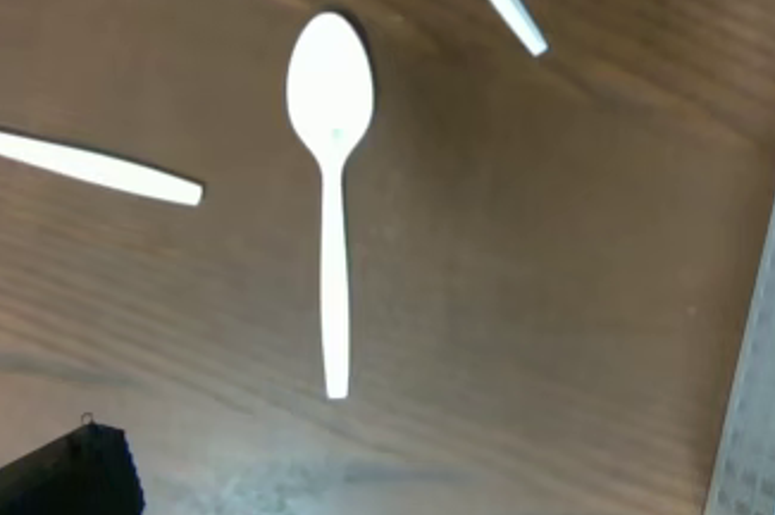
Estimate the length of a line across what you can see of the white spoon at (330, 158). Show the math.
Actual size ~ 17.2 cm
Opposite edges: (330, 13), (330, 396)
Apparent size = 396 - 13 = 383 px
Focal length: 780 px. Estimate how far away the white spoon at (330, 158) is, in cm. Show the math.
Distance from the camera = focal length * actual size / apparent size = 780 * 17.2 / 383 = 35.0 cm
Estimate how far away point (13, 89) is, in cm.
33.9
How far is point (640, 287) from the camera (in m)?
0.361
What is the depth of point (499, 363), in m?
0.349
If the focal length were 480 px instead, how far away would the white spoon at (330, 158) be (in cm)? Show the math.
Distance from the camera = focal length * actual size / apparent size = 480 * 17.2 / 383 = 21.6 cm
